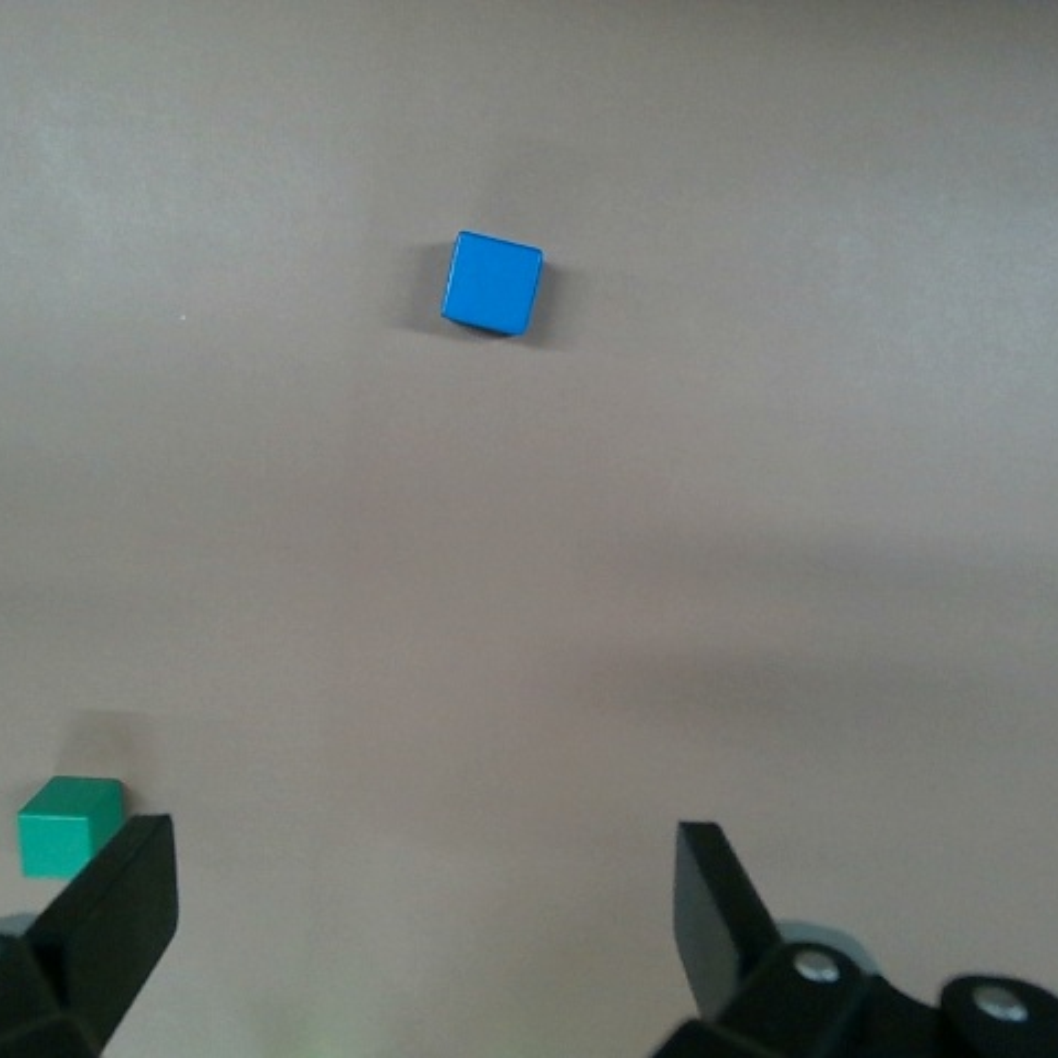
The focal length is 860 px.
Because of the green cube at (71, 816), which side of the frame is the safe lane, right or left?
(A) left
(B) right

(B) right

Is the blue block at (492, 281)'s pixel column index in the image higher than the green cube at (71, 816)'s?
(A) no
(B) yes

(B) yes

